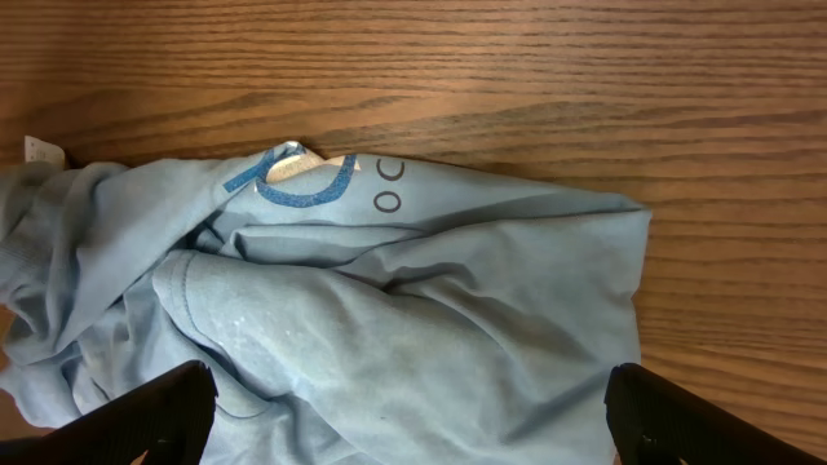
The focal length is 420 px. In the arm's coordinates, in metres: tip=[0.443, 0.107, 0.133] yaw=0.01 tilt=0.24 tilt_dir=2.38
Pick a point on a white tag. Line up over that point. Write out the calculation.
White tag: pixel (41, 150)
Going straight down, the gripper lands at: (452, 239)
Error right in the image ≈ -0.265 m
Error up in the image ≈ 0.038 m
Image right, in the arm's axes = (cos(yaw), sin(yaw)) = (cos(0.01), sin(0.01)) = (1.000, 0.010)
Image up, in the arm's axes = (-sin(yaw), cos(yaw)) = (-0.010, 1.000)
Move = error right × image right + error up × image up = -0.265 × (1.000, 0.010) + 0.038 × (-0.010, 1.000) = (-0.265, 0.035) m
Goal = tip + move = (0.443, 0.107) + (-0.265, 0.035) = (0.178, 0.142) m
Distance to move = √((-0.265)² + 0.035²) = 0.267 m
Lined up to begin with (within 0.02 m)? 0.267 ≥ 0.02, so no
